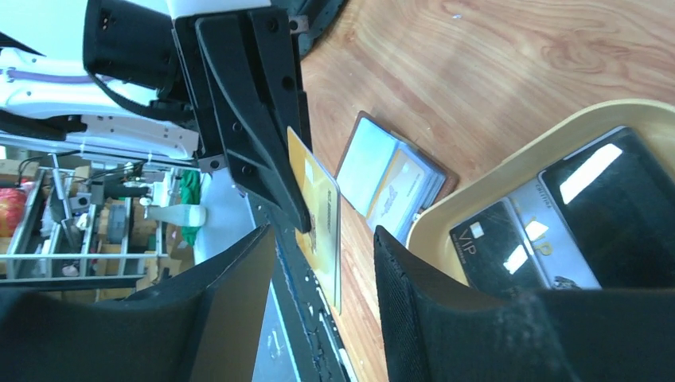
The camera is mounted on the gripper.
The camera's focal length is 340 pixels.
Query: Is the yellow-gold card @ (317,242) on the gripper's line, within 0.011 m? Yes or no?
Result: No.
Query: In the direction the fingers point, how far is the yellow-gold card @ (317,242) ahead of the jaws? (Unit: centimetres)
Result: 0.9
